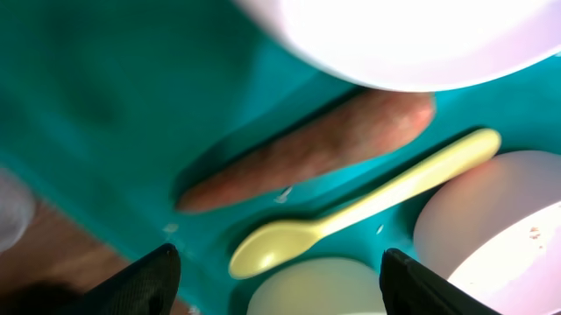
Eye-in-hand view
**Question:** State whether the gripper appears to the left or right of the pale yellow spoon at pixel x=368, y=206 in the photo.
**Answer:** left

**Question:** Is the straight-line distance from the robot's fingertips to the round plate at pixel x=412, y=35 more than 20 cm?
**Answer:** Nope.

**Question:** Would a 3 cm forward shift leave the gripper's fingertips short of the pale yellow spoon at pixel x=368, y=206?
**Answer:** Yep.

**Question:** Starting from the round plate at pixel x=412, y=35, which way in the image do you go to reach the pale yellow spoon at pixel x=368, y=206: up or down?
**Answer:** down

